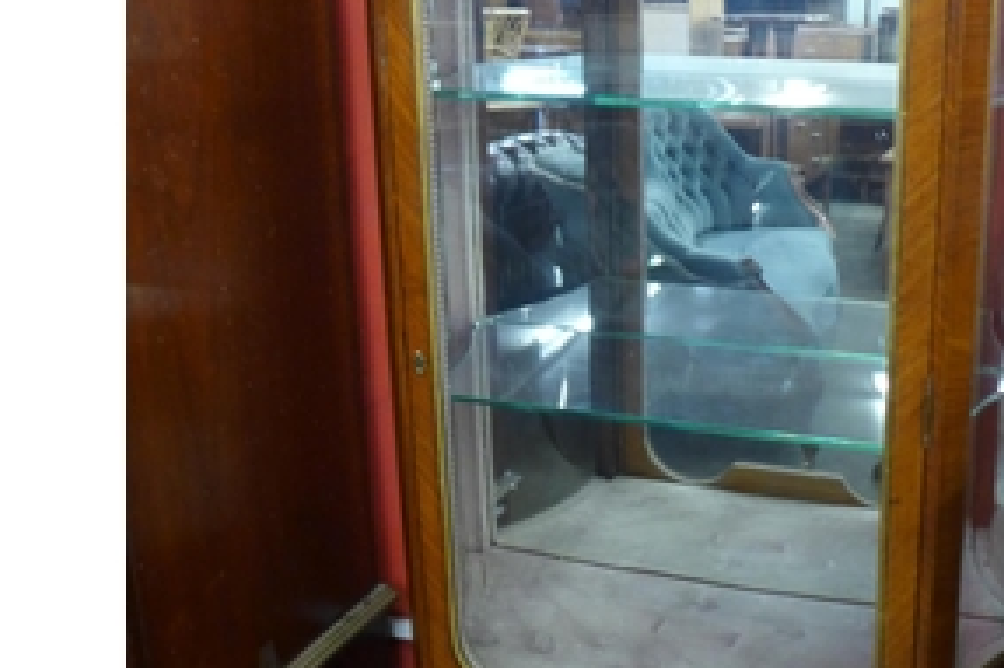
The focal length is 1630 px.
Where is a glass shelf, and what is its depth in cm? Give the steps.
Location: (694, 85)
Endpoints: (435, 82), (897, 89)
Span in pixels = √((897 − 435)² + (89 − 82)²) = 462 px
Real span ≈ 48.4 cm
Depth = focal length × real span / span in pixels = 1630 × 48.4 / 462 = 170.8 cm
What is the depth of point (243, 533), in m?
1.917
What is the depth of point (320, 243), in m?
2.024
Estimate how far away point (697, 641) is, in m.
1.823
